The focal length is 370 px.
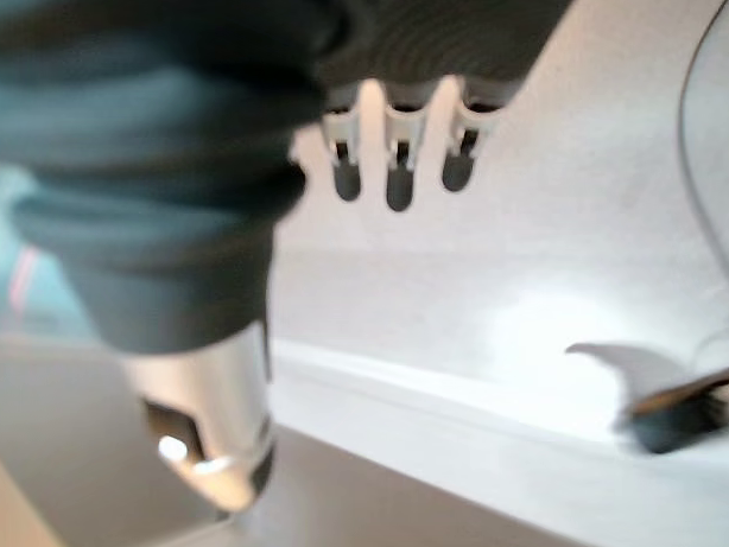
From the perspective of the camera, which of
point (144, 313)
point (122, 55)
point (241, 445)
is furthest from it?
point (241, 445)

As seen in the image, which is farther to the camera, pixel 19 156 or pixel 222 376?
pixel 222 376

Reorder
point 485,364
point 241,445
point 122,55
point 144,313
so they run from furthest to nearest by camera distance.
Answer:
point 485,364 > point 241,445 > point 144,313 > point 122,55

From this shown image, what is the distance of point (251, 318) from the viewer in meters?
0.082

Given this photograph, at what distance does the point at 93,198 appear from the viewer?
0.060 m

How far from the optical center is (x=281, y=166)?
68 millimetres

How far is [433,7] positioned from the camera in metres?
0.068

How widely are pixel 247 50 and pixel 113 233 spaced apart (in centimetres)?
3.5

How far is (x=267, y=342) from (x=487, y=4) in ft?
0.295

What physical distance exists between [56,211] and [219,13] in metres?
0.040

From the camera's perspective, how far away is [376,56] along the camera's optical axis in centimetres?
7.4

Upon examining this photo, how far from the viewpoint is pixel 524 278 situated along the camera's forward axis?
0.656m

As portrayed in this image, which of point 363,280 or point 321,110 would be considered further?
point 363,280

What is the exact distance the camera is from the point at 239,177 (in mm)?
63

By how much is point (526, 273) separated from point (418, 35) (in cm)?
64.0

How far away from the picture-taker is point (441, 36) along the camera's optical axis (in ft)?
0.240

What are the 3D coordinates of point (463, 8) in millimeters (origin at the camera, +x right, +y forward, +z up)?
(18, 70, 47)

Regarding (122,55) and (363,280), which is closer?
(122,55)

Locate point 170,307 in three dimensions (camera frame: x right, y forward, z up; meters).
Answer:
(-0.038, 0.071, -0.007)

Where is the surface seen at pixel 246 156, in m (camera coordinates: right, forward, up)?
(-0.019, 0.060, 0.019)

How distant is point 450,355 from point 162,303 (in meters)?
0.746

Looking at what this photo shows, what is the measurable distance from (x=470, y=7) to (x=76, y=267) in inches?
3.28

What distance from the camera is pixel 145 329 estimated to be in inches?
2.87
